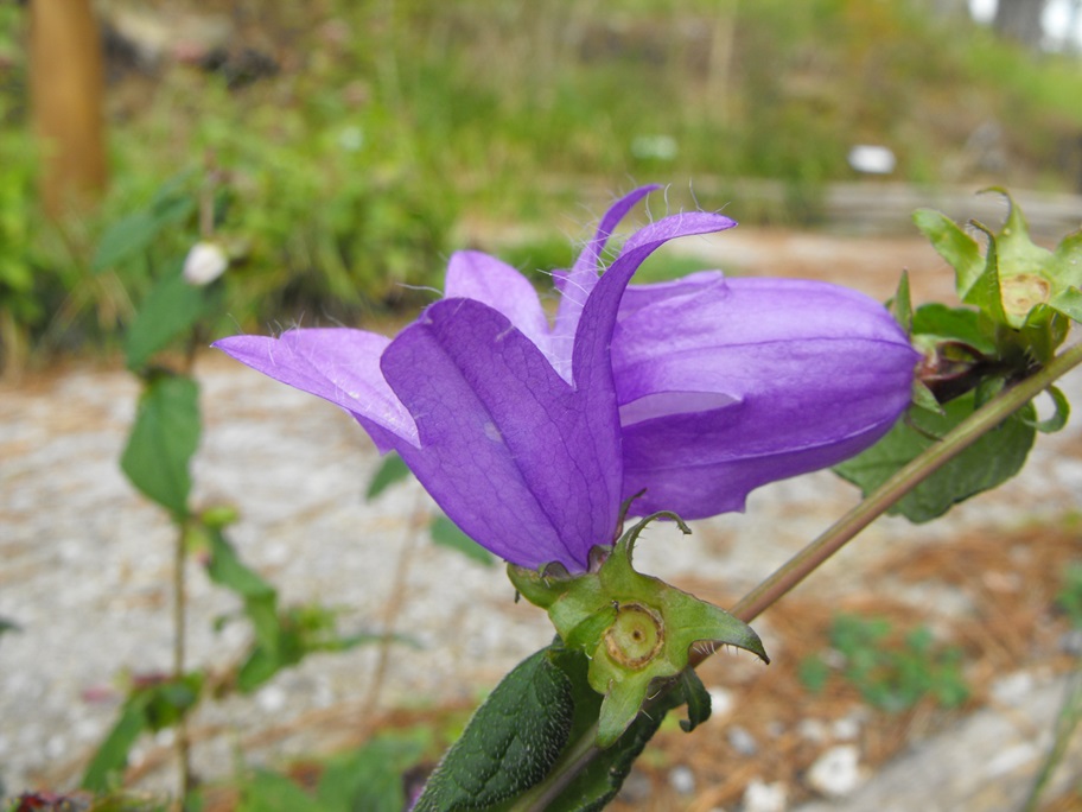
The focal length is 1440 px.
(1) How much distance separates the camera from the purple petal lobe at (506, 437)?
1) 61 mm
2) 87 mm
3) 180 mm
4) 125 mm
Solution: 2
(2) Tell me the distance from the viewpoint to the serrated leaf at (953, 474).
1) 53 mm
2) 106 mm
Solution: 2
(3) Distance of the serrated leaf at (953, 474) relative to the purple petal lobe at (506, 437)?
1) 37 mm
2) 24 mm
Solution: 1
